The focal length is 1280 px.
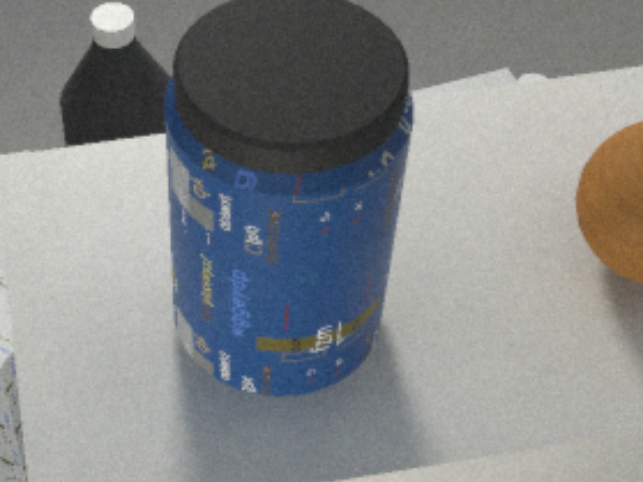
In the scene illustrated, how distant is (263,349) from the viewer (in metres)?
0.501

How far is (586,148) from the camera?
0.634 m

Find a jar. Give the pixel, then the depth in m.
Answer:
[284, 187], 0.430 m

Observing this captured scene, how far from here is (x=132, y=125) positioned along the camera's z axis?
90.8cm

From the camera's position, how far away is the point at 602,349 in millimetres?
559

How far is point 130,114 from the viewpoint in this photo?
0.904 metres

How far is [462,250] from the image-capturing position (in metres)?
0.589

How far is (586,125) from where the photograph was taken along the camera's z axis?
2.113 ft
